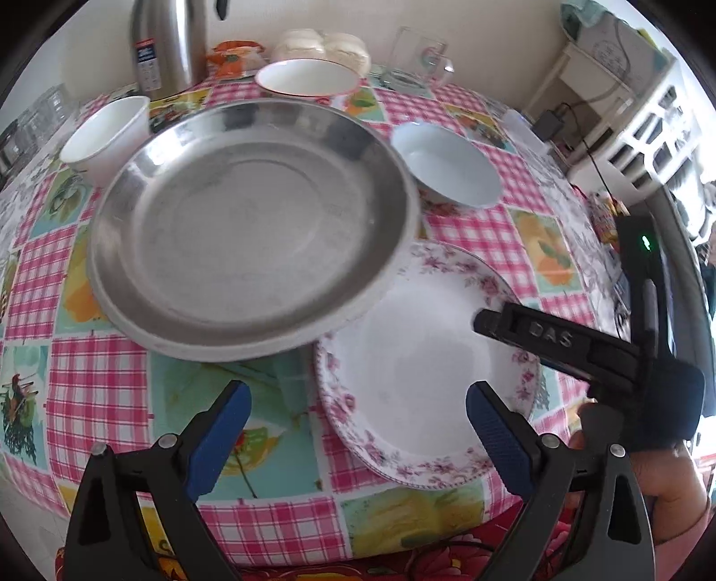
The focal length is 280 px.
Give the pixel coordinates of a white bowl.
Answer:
(107, 133)

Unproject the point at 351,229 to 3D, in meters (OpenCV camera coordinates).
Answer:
(-0.004, -0.055, 0.189)

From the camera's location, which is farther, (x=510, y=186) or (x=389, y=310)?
(x=510, y=186)

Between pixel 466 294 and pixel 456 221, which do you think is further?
pixel 456 221

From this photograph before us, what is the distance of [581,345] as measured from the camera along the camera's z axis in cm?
9.0

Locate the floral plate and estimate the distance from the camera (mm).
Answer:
(415, 371), 190 mm

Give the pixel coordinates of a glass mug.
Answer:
[415,58]

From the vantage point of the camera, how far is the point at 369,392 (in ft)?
0.58

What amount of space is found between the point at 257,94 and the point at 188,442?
1.291 feet

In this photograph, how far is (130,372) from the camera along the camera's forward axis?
145 millimetres

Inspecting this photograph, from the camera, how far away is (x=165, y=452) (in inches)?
2.21

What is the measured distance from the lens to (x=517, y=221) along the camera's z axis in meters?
0.29

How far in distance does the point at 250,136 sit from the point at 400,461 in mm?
282

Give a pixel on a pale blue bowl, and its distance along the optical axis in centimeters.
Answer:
(447, 162), 24.6 centimeters

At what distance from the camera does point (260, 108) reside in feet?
0.62

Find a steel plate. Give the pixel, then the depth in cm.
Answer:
(251,223), 17.5 cm

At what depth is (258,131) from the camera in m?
0.20

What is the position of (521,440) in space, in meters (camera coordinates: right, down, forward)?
(0.050, 0.041, 0.065)

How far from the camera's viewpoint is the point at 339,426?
0.472 feet

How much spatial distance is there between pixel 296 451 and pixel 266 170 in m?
0.21

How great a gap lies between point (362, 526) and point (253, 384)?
4.93 inches

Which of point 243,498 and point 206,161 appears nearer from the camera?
point 243,498

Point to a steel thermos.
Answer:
[170, 40]
